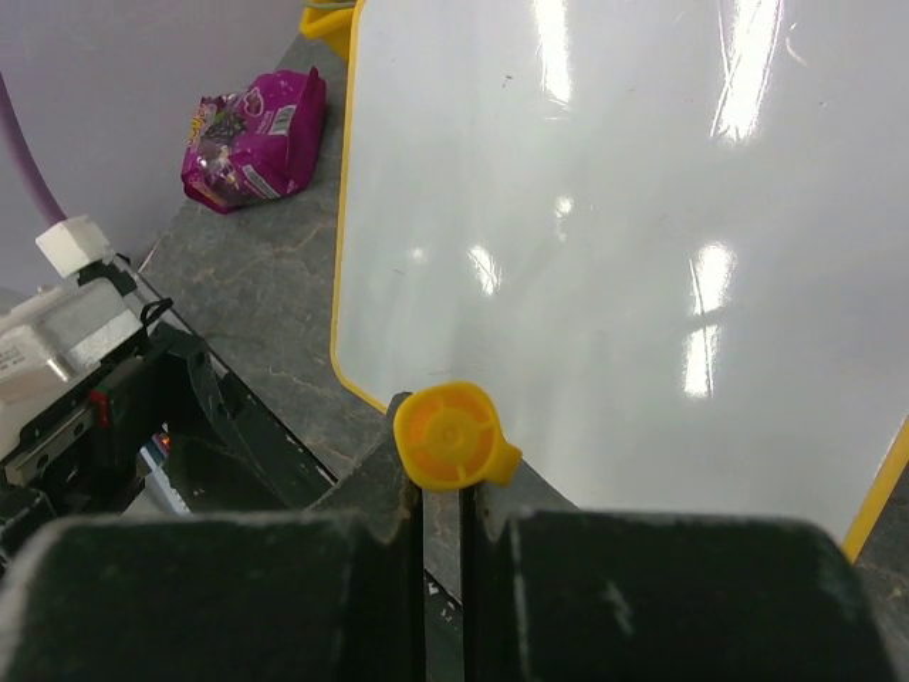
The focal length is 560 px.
how wide the purple snack bag is? Tell me briefly.
=> 15.6 cm
how wide the yellow marker is? Tell me briefly.
=> 1.7 cm
Which is farther out, the purple snack bag or the yellow marker? Answer in a sentence.
=> The more distant is the purple snack bag.
